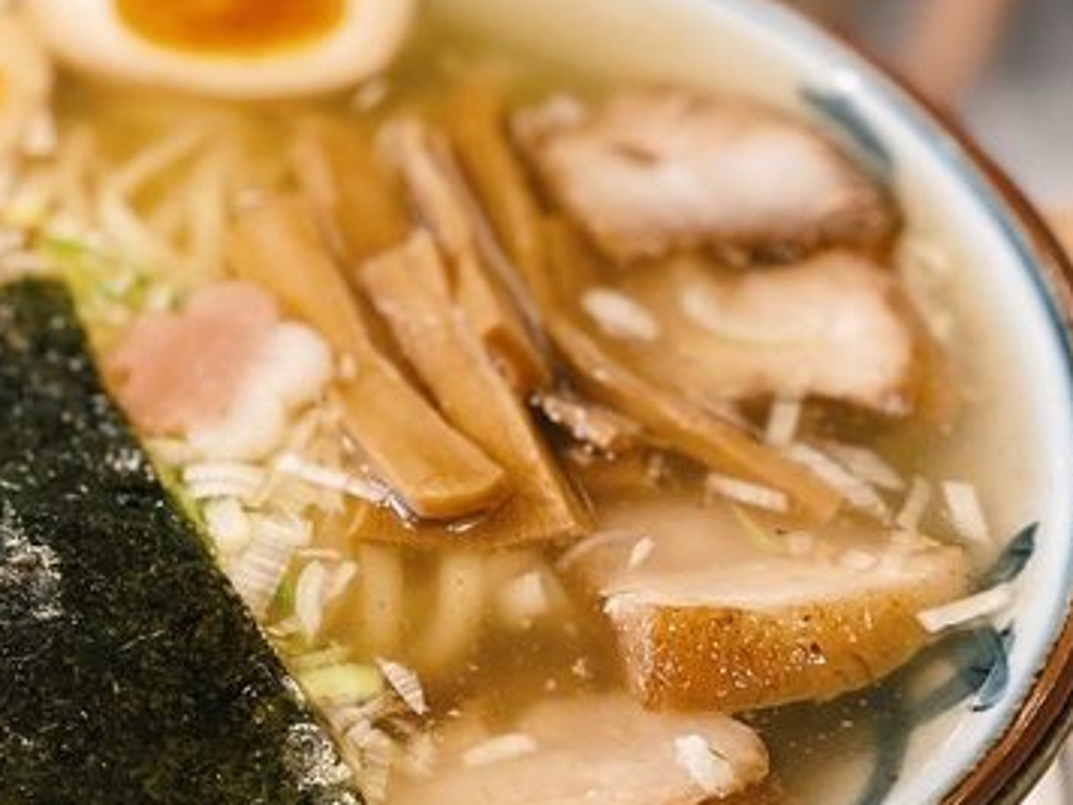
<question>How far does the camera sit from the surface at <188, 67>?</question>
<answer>Around 47.8 cm.</answer>
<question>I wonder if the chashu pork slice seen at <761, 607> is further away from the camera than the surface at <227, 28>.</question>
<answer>No</answer>
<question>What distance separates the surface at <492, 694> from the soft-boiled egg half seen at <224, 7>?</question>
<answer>Roughly 12.5 cm in a straight line.</answer>
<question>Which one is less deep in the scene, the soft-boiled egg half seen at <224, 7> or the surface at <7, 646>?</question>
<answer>Should be the surface at <7, 646>.</answer>
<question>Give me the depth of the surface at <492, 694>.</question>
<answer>I'd say 40.3 cm.</answer>
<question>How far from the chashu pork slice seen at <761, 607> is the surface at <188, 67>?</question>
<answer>Looks like 12.3 cm.</answer>
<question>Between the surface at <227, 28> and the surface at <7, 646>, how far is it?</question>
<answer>Estimated: 12.0 cm.</answer>
